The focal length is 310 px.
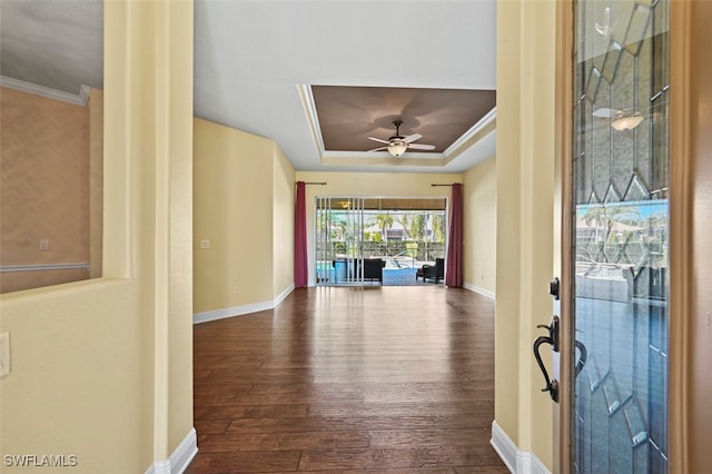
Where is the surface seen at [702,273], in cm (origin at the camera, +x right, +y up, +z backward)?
(72, -8, -65)

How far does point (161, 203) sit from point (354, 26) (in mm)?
1904

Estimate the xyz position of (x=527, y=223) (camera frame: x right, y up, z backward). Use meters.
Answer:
(0.81, 0.07, -1.47)

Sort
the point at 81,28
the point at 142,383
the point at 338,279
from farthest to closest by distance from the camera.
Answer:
the point at 338,279 → the point at 81,28 → the point at 142,383

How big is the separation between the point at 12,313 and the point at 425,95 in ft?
13.3

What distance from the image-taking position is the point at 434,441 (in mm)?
1820

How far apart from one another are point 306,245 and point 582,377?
656 cm

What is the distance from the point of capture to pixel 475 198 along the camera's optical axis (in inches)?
270

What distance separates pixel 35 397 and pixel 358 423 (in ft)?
5.24

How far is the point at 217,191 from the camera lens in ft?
15.0

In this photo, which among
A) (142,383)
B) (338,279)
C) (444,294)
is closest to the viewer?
(142,383)

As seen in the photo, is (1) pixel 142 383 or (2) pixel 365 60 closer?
(1) pixel 142 383

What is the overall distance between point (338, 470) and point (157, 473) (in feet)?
2.83

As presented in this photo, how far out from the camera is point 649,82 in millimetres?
824

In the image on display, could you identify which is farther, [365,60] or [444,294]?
[444,294]

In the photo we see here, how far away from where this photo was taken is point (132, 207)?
1372 millimetres

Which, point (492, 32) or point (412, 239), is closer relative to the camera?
point (492, 32)

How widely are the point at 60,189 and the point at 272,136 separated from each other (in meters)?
2.72

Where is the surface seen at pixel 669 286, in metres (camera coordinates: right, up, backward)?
(0.74, -0.12, -0.73)

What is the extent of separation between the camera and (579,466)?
109 cm

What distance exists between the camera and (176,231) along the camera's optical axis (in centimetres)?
161

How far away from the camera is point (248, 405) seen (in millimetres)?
2182

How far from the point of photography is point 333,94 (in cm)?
390
